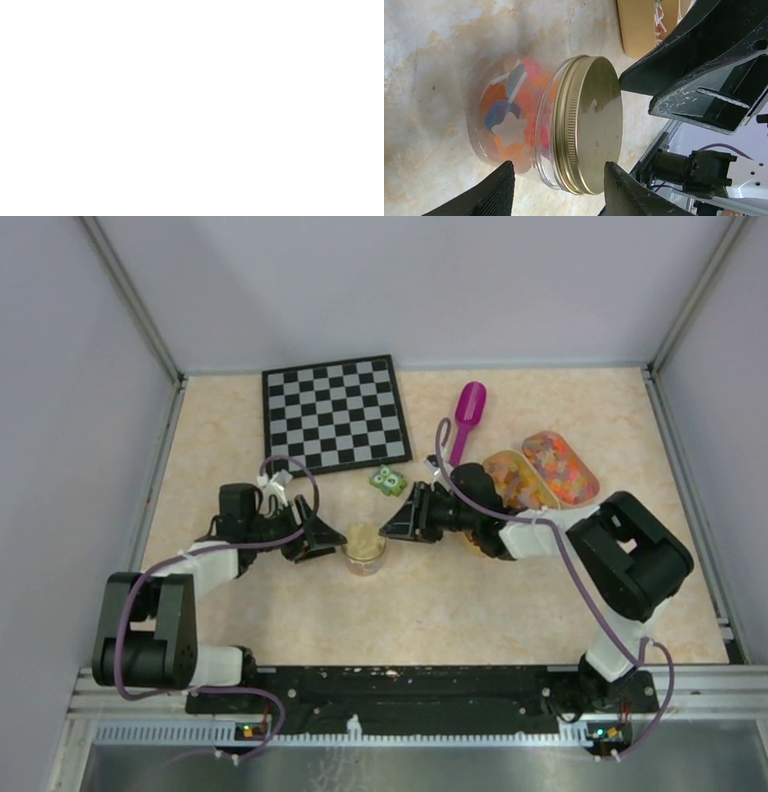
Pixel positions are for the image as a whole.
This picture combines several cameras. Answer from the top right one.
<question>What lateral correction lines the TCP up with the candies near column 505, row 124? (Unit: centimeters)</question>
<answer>About 3.1 centimeters to the left, I think.</answer>
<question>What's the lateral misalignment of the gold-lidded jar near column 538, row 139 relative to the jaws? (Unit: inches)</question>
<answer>0.4 inches to the left, roughly.</answer>
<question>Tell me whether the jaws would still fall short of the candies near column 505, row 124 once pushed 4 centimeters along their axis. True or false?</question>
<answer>false</answer>
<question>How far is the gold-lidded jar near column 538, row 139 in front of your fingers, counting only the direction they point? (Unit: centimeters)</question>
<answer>1.4 centimeters more.</answer>
